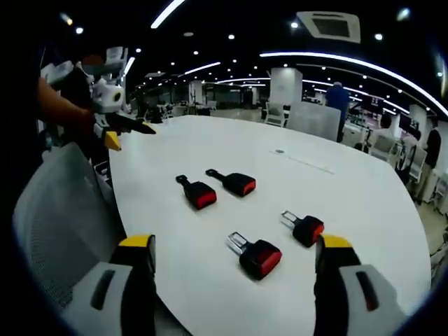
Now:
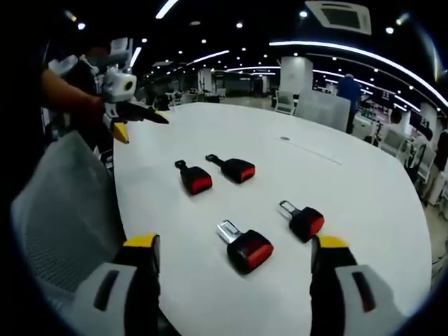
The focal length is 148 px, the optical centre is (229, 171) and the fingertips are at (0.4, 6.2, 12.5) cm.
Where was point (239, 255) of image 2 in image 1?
[252, 264]
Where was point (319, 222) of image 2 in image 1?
[320, 229]
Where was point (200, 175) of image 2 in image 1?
[204, 190]
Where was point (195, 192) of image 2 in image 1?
[200, 206]
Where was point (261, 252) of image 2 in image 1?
[272, 259]
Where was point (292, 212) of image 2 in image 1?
[295, 221]
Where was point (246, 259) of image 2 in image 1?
[259, 267]
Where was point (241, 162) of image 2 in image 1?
[242, 177]
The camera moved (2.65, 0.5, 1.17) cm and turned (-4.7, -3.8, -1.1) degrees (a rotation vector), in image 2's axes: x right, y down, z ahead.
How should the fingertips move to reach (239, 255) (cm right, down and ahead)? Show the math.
Match in image 1: (252, 264)
Lens distortion: too large to triangulate
Depth by eye ≈ 15.7 cm
Right of the camera ≈ 1.3 cm
Down from the camera ≈ 10.1 cm
From the fingertips = (right, down, depth) - fingertips = (1.3, 10.1, 15.7) - (0.4, 6.2, 12.5) = (0.9, 3.9, 3.2) cm
Between the fingers? no
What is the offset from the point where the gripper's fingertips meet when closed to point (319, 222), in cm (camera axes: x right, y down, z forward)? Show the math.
Match in image 1: (320, 229)
Lens distortion: too large to triangulate
Depth by eye ≈ 18.8 cm
Right of the camera ≈ 13.9 cm
Down from the camera ≈ 7.8 cm
From the fingertips = (right, down, depth) - fingertips = (13.9, 7.8, 18.8) - (0.4, 6.2, 12.5) = (13.5, 1.6, 6.3) cm
Between the fingers? no
